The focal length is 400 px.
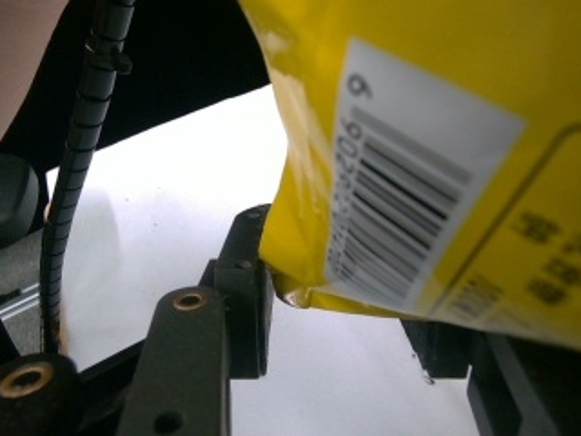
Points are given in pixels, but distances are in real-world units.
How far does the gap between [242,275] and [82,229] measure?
26.4 cm

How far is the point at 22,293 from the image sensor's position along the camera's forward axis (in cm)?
105.2

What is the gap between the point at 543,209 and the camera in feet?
0.14

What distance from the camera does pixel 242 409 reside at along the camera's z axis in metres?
0.19

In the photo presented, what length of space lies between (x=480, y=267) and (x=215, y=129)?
1.093ft

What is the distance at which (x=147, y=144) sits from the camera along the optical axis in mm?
362

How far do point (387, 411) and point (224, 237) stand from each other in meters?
0.15

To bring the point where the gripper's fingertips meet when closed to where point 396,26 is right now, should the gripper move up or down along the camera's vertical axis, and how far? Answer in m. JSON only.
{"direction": "up", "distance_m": 0.027}

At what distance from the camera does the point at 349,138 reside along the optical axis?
0.05 metres

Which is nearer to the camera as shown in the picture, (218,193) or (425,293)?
(425,293)

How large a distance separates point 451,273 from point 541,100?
2.6cm

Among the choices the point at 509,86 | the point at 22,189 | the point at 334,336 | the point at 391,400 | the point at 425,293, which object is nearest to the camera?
the point at 509,86

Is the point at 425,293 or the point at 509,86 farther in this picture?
the point at 425,293

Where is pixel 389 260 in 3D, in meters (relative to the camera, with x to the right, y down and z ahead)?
(0.015, 0.007, 0.061)

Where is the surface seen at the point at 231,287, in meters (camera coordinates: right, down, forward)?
(-0.012, 0.014, 0.078)

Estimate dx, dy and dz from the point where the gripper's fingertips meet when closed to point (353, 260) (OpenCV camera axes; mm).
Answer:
(-1, 1, -44)

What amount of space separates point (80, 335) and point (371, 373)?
0.556 feet

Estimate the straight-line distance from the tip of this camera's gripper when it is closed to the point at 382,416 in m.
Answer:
0.11

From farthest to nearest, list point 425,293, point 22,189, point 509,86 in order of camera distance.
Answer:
point 22,189
point 425,293
point 509,86

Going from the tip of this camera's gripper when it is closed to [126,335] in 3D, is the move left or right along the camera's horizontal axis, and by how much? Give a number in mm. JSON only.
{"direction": "left", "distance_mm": 106}

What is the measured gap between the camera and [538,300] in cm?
4.8

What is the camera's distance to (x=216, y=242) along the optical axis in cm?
26.5

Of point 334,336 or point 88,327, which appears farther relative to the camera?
point 88,327

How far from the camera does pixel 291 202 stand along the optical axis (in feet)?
0.26

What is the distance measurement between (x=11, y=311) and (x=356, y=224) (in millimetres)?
1214

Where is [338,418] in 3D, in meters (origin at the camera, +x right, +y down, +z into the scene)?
(0.022, 0.091, 0.178)

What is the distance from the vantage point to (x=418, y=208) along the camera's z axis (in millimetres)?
51
